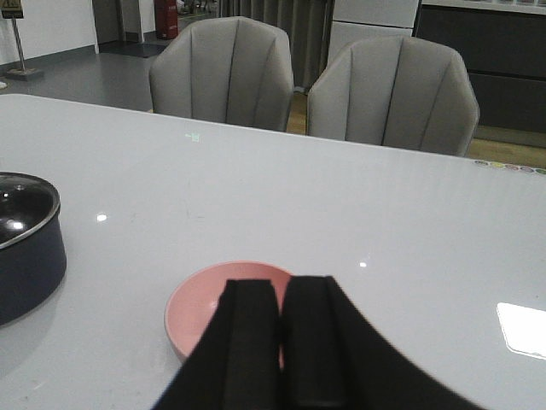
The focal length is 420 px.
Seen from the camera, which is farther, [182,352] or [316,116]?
[316,116]

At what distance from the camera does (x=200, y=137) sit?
2.883 ft

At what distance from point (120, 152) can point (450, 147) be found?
87.8 cm

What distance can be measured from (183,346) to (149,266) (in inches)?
6.29

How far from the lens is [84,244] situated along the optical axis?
1.742ft

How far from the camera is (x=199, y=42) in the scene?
1.400 meters

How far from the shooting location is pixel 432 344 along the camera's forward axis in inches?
16.66

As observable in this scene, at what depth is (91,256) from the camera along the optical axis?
511 mm

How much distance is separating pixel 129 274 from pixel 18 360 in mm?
137

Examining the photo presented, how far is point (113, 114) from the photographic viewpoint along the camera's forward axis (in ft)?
3.201

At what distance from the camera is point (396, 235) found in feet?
1.951

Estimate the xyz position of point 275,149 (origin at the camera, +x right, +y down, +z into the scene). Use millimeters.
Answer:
(9, -93, 851)

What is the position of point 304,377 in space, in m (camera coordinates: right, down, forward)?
(0.006, 0.034, 0.080)

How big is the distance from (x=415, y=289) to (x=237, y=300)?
0.442 metres

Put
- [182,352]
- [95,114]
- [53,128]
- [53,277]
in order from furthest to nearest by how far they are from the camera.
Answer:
[95,114]
[53,128]
[53,277]
[182,352]

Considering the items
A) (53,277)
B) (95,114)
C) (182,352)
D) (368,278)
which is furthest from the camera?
(95,114)

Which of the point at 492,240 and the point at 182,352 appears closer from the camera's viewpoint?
the point at 182,352

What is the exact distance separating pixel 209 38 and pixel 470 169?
0.957 metres

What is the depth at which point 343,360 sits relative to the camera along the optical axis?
3.21 inches

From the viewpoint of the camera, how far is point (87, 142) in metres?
0.823

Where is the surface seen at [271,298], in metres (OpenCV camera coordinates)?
(0.000, 0.025, 0.101)

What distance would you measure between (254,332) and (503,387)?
1.290 feet

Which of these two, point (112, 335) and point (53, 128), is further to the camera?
point (53, 128)
